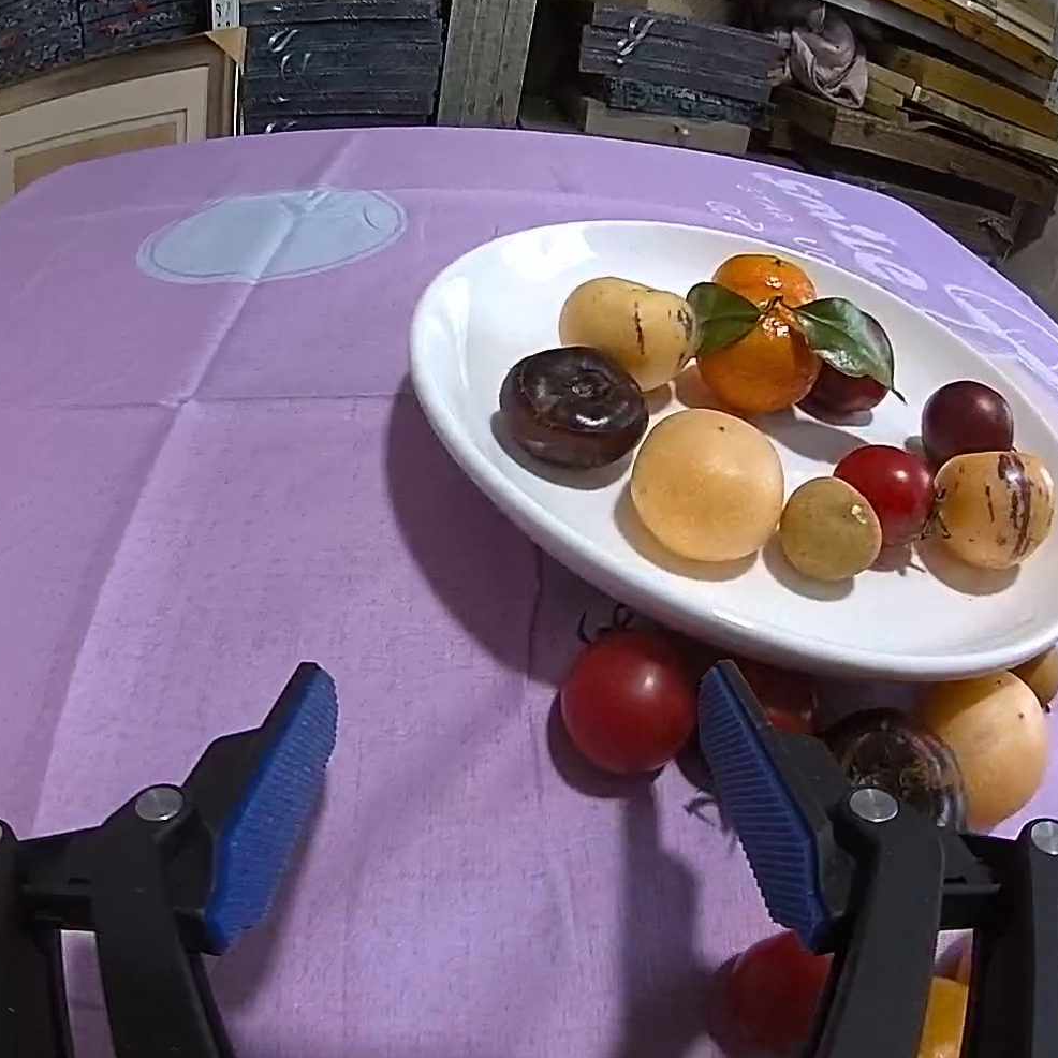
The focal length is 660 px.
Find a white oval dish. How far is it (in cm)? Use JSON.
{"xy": [924, 621], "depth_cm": 16.5}
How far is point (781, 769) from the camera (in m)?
0.083
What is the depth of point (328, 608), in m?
0.171
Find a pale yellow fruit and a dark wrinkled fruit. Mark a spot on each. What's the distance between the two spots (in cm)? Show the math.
Pale yellow fruit: pixel (704, 481), depth ≈ 16.1 cm
Dark wrinkled fruit: pixel (572, 408), depth ≈ 18.4 cm
Offset across the image ≈ 3.8 cm
Depth offset = 18.4 − 16.1 = 2.3 cm
Total distance = √(offset across the image² + depth offset²) = √(3.8² + 2.3²) = 4.4 cm
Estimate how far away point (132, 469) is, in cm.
20.1
